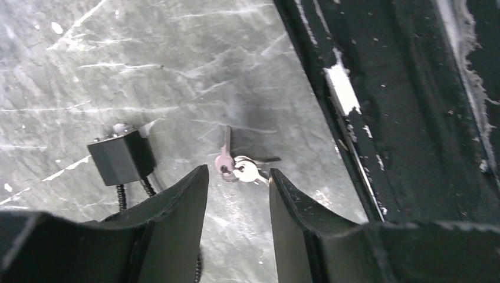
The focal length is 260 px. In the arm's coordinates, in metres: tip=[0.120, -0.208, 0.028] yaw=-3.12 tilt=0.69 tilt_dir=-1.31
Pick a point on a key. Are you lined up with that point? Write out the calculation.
Key: pixel (245, 172)
Going straight down, the gripper lands at: (246, 163)
Gap right in the picture ≈ -0.001 m
Gap up in the picture ≈ -0.007 m
Picture right, in the arm's axes = (cos(yaw), sin(yaw)) = (cos(-3.12), sin(-3.12)) = (-1.000, -0.022)
Picture up, in the arm's axes = (-sin(yaw), cos(yaw)) = (0.022, -1.000)
Move = gap right × picture right + gap up × picture up = -0.001 × (-1.000, -0.022) + (-0.007) × (0.022, -1.000) = (0.001, 0.007) m
Goal = tip + move = (0.120, -0.208) + (0.001, 0.007) = (0.121, -0.201) m
Distance to move = √(0.001² + 0.007²) = 0.007 m
Lined up (within 0.02 m)? 0.007 < 0.02, so yes
